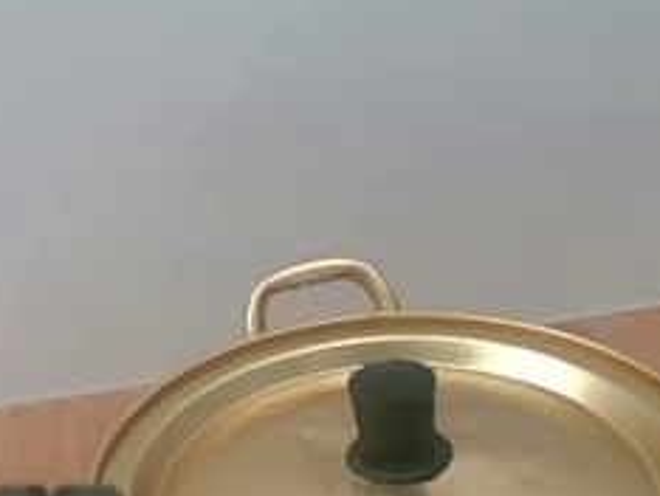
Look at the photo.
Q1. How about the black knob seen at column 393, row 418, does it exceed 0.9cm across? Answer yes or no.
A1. Yes

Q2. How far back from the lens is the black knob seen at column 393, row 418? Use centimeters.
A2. 28.2

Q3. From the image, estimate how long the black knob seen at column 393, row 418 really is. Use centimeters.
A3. 3.3

